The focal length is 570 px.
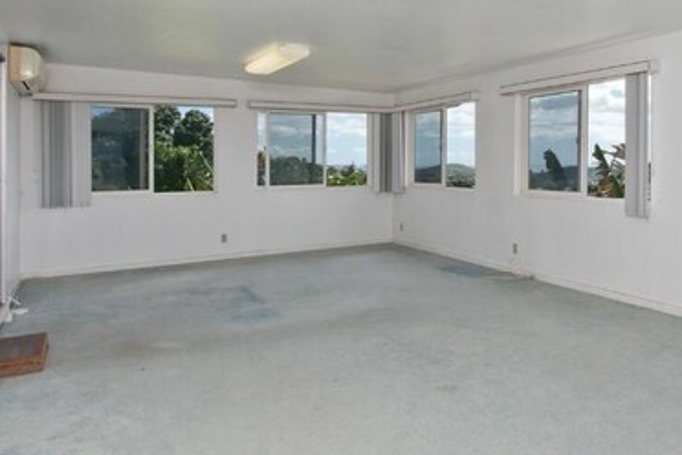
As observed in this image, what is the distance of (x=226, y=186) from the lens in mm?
6794

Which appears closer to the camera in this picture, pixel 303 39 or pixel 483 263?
pixel 303 39

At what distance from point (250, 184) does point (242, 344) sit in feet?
11.2

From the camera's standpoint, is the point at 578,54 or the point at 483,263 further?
the point at 483,263

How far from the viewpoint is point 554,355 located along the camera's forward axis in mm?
3242

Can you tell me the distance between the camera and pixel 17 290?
5.51 m

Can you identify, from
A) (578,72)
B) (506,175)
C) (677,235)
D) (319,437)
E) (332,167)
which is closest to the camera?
(319,437)

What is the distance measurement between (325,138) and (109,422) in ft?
16.6

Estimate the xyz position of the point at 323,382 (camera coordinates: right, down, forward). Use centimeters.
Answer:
(-7, 78, 306)

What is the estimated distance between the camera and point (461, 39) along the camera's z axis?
4.25m

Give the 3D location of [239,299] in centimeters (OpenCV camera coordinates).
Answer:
(-78, 56, 491)

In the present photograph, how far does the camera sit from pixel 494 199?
5842 millimetres

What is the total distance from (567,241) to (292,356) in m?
2.76

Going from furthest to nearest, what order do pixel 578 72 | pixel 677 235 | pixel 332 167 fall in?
1. pixel 332 167
2. pixel 578 72
3. pixel 677 235

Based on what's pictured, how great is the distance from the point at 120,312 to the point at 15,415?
1763 mm

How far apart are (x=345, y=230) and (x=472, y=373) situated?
182 inches

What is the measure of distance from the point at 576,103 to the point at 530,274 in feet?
5.51

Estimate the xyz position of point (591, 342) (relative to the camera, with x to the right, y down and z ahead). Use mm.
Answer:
(1566, 717, 3425)

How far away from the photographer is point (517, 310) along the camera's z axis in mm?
4210

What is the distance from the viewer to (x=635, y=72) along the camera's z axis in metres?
3.94

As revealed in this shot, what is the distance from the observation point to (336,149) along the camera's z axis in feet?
24.5

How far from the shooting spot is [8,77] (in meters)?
4.95
